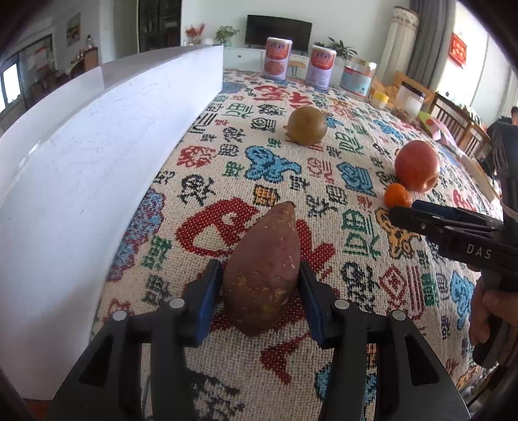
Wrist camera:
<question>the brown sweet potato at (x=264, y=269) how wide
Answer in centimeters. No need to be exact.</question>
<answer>I'd put it at 4 centimeters.</answer>
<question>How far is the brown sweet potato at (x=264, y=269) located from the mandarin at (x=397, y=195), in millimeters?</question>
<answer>Roughly 159 millimeters in a straight line.</answer>
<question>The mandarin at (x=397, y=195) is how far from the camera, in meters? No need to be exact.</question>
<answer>Somewhere near 0.16 meters.</answer>
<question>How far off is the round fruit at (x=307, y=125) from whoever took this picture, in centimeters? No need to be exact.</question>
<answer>I'd say 20 centimeters.</answer>
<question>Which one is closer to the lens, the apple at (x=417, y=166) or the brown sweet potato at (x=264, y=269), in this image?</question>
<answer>The brown sweet potato.</answer>
